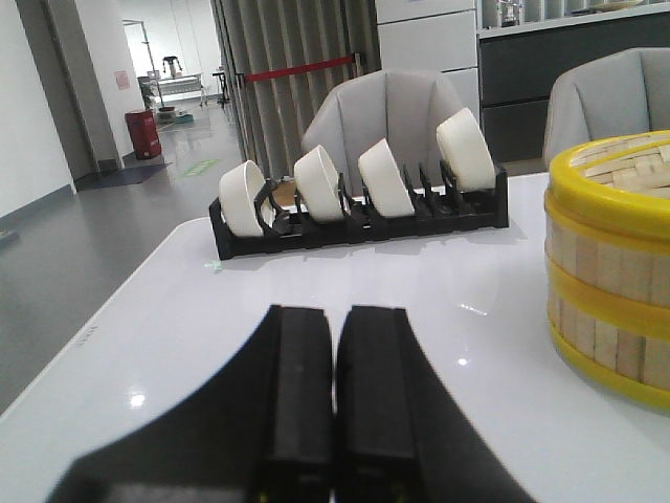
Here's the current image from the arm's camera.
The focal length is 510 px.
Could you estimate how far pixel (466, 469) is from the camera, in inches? 2.7 in or so.
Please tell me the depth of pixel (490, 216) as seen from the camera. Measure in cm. Roughly 68.8 cm.
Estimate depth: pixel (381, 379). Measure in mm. 88 mm, roughly.
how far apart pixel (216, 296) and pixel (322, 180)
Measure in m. Approximately 0.208 m.
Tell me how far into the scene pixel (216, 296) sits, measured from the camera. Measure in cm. Roughly 61.9 cm from the viewpoint.
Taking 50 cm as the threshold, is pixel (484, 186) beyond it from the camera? yes
